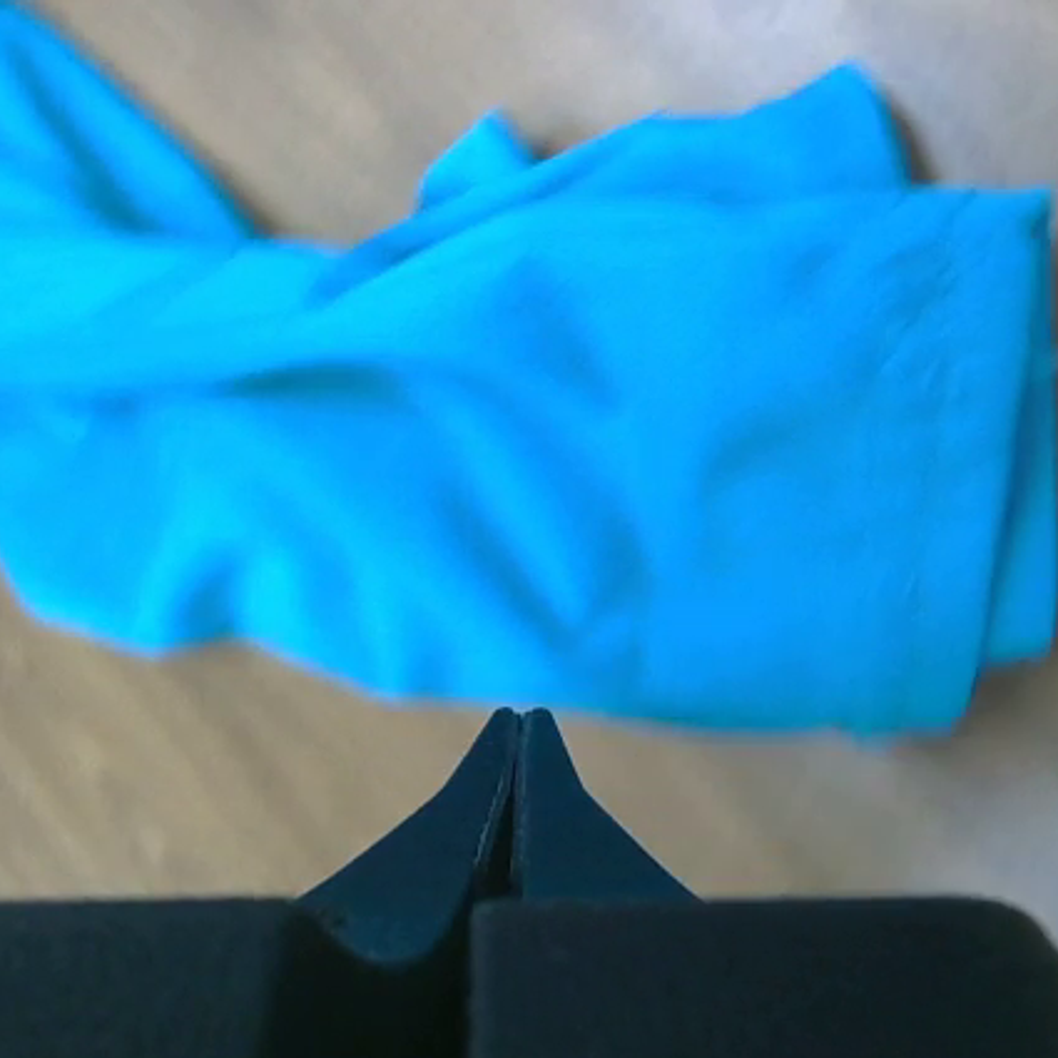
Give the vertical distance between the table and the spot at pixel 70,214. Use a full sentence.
Measured up from the table, the spot at pixel 70,214 is at 1.5 centimeters.
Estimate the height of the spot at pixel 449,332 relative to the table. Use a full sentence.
The spot at pixel 449,332 is 1.8 centimeters above the table.
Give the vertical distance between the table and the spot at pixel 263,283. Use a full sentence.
Measured up from the table, the spot at pixel 263,283 is at 1.6 centimeters.
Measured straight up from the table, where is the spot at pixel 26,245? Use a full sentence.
Measured up from the table, the spot at pixel 26,245 is at 2.4 centimeters.
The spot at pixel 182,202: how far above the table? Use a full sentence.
The spot at pixel 182,202 is 0.0 centimeters above the table.
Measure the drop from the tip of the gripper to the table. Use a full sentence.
To bring its tips level with the table, the hand must descend 5.2 centimeters.
